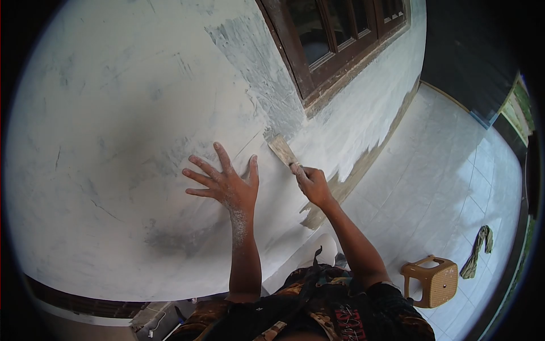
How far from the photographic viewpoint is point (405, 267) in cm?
92.4

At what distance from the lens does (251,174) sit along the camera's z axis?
371 millimetres

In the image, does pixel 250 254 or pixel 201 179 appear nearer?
pixel 201 179

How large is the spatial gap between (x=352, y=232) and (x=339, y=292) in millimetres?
146

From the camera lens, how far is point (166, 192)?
0.286 m

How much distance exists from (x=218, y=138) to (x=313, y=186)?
0.772ft

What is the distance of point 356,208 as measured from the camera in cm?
137.3

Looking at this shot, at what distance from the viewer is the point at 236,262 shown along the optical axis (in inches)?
14.55

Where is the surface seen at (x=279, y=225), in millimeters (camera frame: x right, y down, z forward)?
(34, 231, 771)

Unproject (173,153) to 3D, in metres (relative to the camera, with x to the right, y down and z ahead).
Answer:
(-0.163, -0.035, 0.255)

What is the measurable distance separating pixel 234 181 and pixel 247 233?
0.382ft

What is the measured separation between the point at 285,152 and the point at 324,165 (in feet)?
1.036

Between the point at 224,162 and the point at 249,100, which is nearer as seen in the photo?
the point at 249,100

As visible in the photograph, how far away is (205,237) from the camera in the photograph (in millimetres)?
451

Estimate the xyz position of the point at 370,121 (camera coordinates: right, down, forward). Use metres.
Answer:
(0.507, -0.277, 0.766)

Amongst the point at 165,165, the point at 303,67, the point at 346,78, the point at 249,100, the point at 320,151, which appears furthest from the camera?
the point at 320,151

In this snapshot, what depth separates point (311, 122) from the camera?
1.462 ft

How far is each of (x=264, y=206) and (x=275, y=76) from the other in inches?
15.25

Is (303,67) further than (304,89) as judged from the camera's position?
No

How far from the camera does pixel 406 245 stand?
3.362 feet

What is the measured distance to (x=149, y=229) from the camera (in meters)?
0.299

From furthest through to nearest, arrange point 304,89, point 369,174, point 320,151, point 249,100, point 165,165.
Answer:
point 369,174, point 320,151, point 304,89, point 249,100, point 165,165

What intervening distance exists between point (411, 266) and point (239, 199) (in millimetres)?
1394
